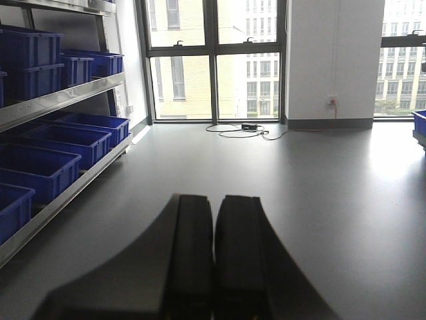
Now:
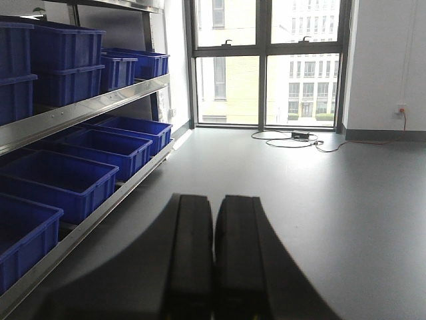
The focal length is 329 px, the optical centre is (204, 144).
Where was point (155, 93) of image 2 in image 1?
[112, 90]
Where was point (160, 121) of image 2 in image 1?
[118, 116]
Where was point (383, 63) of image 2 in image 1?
[315, 60]
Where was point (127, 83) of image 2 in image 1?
[85, 80]
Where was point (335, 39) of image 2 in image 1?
[275, 40]
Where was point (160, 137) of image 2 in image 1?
[118, 130]
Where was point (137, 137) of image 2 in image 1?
[96, 130]
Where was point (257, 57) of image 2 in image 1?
[207, 57]
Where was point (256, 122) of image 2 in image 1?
[210, 116]
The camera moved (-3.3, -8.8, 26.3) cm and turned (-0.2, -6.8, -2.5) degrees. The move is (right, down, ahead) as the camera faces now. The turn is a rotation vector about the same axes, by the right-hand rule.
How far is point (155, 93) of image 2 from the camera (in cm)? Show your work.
Same point in image 1: (112, 90)
Lens distortion: small
Without the rotation = (112, 90) rotated by (0.2, 6.8, 2.5) degrees = (155, 87)
Disparity in y = 87 - 93 = -6 px, too small to triangulate
Estimated depth ≈ 262.2 cm
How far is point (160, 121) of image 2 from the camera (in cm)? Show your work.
Same point in image 1: (118, 116)
Lens distortion: small
Without the rotation = (118, 116) rotated by (0.2, 6.8, 2.5) degrees = (160, 113)
Disparity in y = 113 - 121 = -8 px, too small to triangulate
Estimated depth ≈ 273.2 cm
